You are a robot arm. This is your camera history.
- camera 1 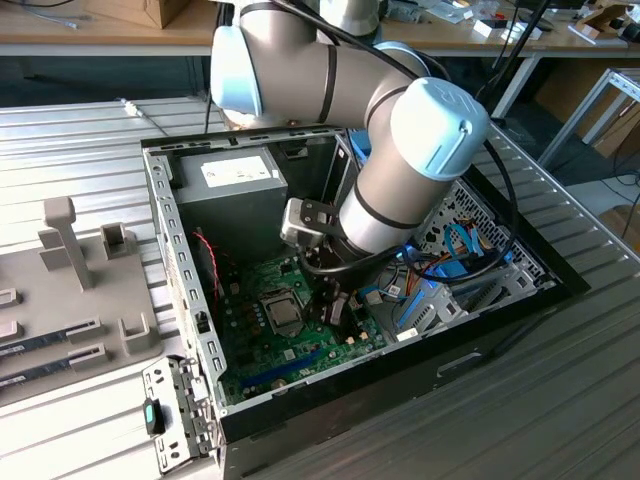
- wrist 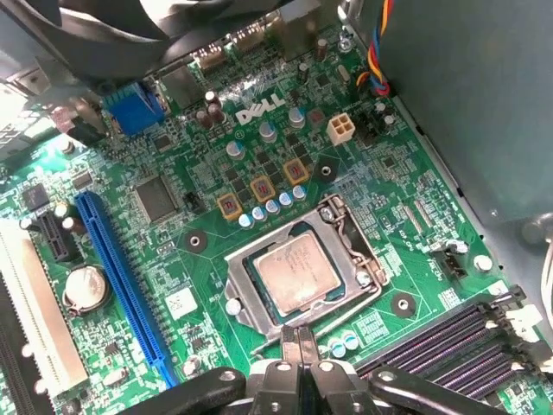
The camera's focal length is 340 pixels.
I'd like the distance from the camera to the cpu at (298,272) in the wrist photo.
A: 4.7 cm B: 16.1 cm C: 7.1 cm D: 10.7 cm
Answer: B
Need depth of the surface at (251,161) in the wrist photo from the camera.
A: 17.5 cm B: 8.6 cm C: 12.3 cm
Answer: A
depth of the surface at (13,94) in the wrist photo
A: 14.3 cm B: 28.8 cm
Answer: A
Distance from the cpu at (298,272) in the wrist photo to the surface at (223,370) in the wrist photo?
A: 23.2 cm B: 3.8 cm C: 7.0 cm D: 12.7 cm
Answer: C
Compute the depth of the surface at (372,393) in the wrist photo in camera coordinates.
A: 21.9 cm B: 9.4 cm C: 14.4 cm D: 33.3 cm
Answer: B
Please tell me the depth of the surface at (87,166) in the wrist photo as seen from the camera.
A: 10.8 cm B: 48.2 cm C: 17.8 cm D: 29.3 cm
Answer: C
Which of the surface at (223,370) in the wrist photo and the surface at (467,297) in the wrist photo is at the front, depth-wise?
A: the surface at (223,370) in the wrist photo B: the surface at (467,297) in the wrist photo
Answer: A
